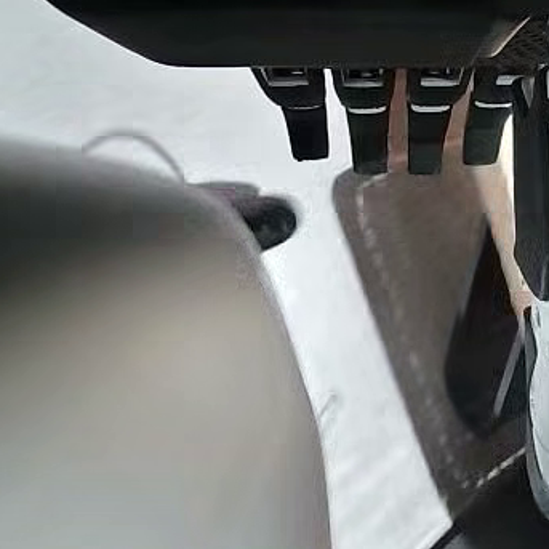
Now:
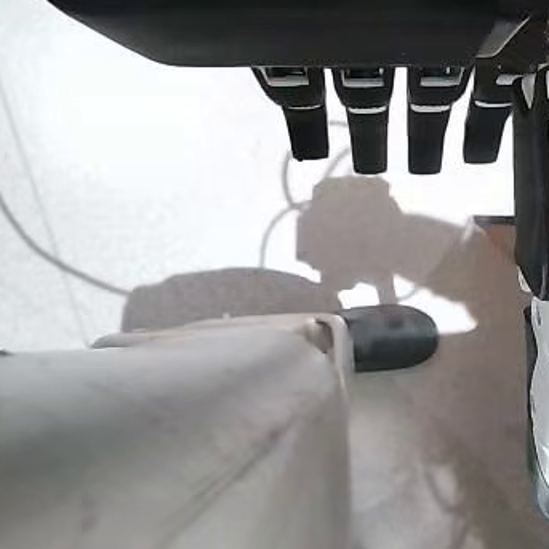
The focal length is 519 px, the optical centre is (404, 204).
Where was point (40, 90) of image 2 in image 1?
out of view
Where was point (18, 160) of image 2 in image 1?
out of view
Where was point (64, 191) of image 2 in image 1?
out of view
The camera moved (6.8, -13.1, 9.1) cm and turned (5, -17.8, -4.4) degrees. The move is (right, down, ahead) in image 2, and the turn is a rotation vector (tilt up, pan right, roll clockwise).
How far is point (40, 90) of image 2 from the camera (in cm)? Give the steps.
Match in image 1: out of view, so can't triangulate
Depth: about 50.9 cm
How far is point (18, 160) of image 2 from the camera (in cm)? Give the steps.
Match in image 1: out of view, so can't triangulate
Depth: about 50.7 cm
